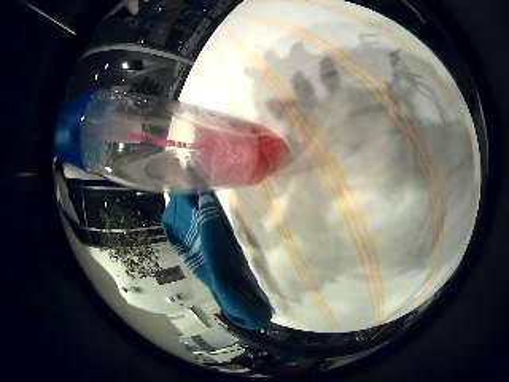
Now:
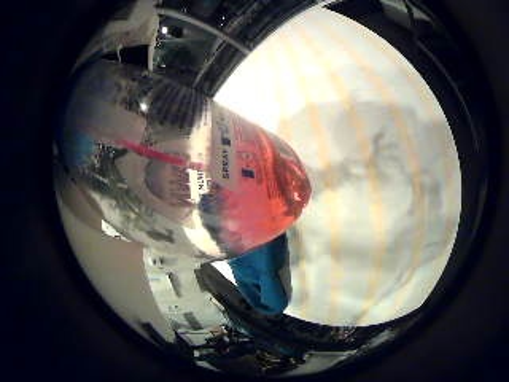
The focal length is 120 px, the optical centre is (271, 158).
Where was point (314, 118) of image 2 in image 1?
[228, 84]
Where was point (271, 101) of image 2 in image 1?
[202, 92]
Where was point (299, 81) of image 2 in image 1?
[220, 63]
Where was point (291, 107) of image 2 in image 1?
[213, 86]
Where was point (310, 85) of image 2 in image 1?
[226, 60]
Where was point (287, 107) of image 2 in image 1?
[211, 89]
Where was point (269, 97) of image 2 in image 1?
[201, 90]
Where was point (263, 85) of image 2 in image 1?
[198, 83]
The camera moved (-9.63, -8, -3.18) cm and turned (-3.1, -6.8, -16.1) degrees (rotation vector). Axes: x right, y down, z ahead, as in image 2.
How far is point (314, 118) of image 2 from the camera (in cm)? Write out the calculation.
Match in image 1: (228, 84)
Lens distortion: too large to triangulate
Depth by eye ~ 21.7 cm
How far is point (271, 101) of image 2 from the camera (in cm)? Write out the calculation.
Match in image 1: (202, 92)
Lens distortion: too large to triangulate
Depth by eye ~ 31.1 cm
